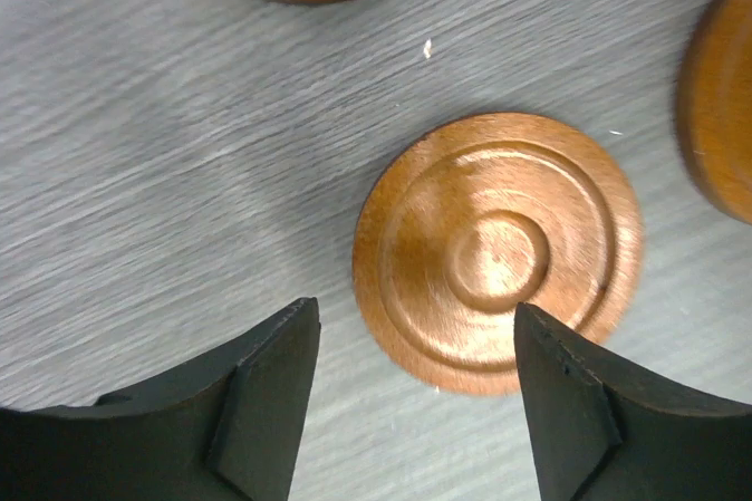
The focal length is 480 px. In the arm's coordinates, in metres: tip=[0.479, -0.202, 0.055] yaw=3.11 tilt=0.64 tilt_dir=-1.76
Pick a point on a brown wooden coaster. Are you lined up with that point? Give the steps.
Brown wooden coaster: at (500, 221)
Going straight down, the gripper lands at: (406, 280)
Gap right in the picture ≈ 0.035 m
Gap up in the picture ≈ 0.021 m
Picture right, in the arm's axes = (cos(yaw), sin(yaw)) = (cos(3.11), sin(3.11)) = (-1.000, 0.032)
Picture up, in the arm's axes = (-sin(yaw), cos(yaw)) = (-0.032, -1.000)
Move = gap right × picture right + gap up × picture up = 0.035 × (-1.000, 0.032) + 0.021 × (-0.032, -1.000) = (-0.036, -0.020) m
New position = tip + move = (0.479, -0.202) + (-0.036, -0.020) = (0.443, -0.222) m
Distance to move = √((-0.036)² + (-0.020)²) = 0.041 m
Lined up (within 0.02 m)? 0.041 ≥ 0.02, so no
